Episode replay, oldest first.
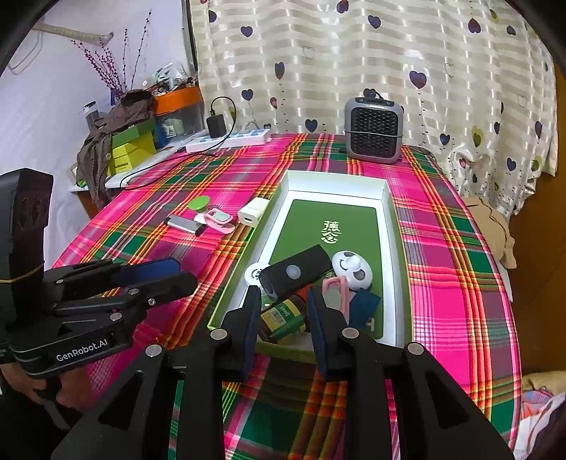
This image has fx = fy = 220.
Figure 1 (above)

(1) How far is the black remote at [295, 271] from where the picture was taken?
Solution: It's about 17.9 centimeters away.
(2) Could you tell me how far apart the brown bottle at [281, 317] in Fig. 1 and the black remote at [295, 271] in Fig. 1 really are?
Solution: Somewhere around 4.5 centimeters.
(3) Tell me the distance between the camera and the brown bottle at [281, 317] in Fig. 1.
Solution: It's 14.6 centimeters away.
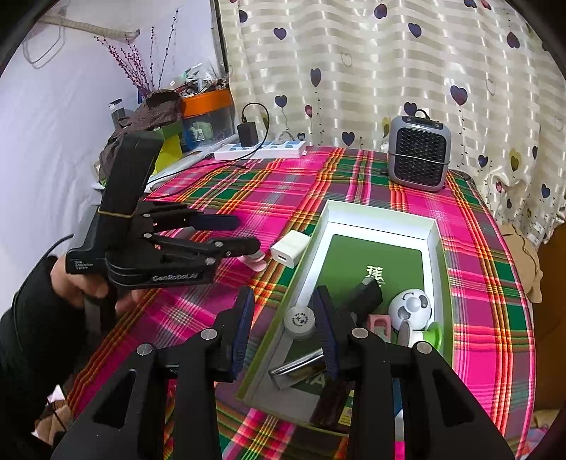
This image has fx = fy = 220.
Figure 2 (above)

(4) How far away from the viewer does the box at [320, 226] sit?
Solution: Maybe 25.2 centimeters.
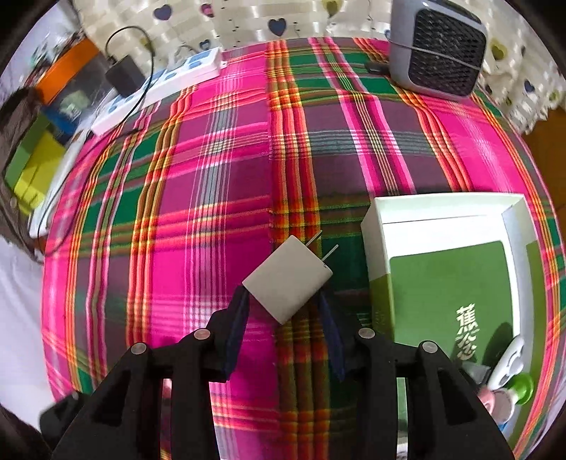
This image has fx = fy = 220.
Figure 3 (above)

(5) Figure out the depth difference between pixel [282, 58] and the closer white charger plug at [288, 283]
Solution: Something like 10.5 centimeters.
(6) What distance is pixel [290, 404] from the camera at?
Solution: Maybe 10.6 centimeters.
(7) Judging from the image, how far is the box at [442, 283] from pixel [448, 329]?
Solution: Roughly 3.2 centimeters.
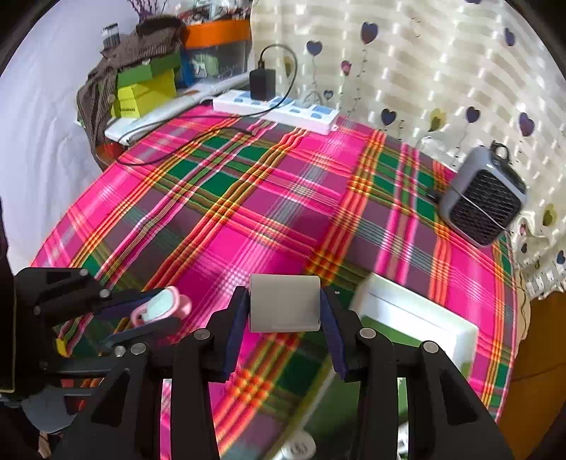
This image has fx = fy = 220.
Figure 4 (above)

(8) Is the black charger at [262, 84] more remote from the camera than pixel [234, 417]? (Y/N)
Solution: Y.
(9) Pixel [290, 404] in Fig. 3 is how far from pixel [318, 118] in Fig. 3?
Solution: About 22.1 centimeters, straight-line.
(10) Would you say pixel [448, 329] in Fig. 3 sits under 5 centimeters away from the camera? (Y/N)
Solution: N.
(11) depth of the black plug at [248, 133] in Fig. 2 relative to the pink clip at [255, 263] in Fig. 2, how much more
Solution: Around 27.2 centimeters deeper.
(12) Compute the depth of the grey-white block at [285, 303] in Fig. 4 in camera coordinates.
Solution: It's roughly 11.6 centimeters from the lens.
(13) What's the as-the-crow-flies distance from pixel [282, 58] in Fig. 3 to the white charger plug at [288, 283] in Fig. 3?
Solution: Best guess: 28.7 centimeters.
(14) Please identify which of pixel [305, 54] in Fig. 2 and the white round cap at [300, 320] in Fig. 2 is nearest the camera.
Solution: The white round cap at [300, 320] in Fig. 2 is closest.
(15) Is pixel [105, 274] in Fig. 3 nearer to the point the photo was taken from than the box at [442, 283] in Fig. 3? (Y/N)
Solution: N.
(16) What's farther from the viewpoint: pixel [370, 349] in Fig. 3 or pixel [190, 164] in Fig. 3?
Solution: It would be pixel [190, 164] in Fig. 3.
